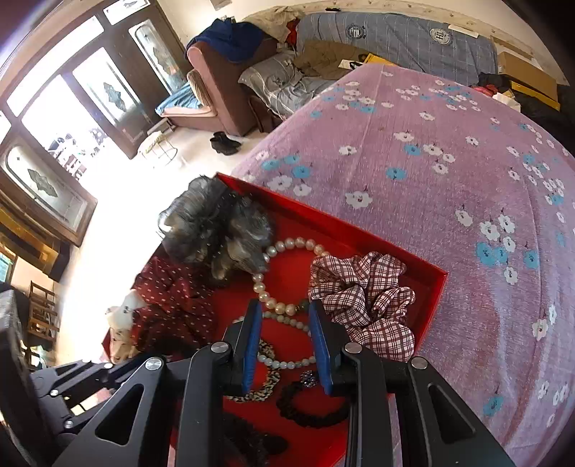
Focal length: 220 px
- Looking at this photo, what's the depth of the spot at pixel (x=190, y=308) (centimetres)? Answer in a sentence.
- Seen from the camera, the spot at pixel (x=190, y=308) lies at a depth of 15.9 cm.
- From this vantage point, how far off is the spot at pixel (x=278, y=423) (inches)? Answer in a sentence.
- From the viewpoint of this photo, the spot at pixel (x=278, y=423) is 5.2 in away.
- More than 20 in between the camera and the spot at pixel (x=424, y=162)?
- no
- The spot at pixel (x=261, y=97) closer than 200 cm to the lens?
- yes
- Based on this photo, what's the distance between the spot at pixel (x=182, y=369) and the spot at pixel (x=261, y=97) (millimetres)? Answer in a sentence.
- In the real scene, the spot at pixel (x=182, y=369) and the spot at pixel (x=261, y=97) are separated by 1556 mm, point to point.
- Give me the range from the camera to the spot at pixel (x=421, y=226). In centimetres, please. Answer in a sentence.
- Along the camera's viewing axis, the spot at pixel (x=421, y=226) is 17.7 cm out.
